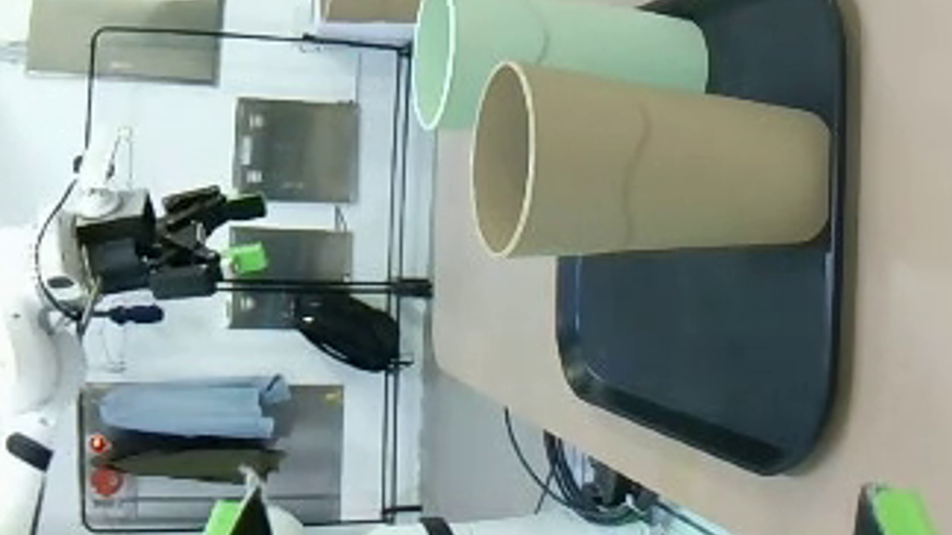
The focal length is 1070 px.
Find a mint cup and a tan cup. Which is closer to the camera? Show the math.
Mint cup: pixel (474, 24), depth ≈ 54.5 cm
Tan cup: pixel (586, 163), depth ≈ 43.2 cm
Compare the depths: 43.2 < 54.5
Answer: tan cup
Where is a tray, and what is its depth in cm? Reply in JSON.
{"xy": [709, 348], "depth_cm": 60.2}
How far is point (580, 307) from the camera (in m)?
0.781
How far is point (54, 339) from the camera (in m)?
0.897
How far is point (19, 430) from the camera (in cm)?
87.9
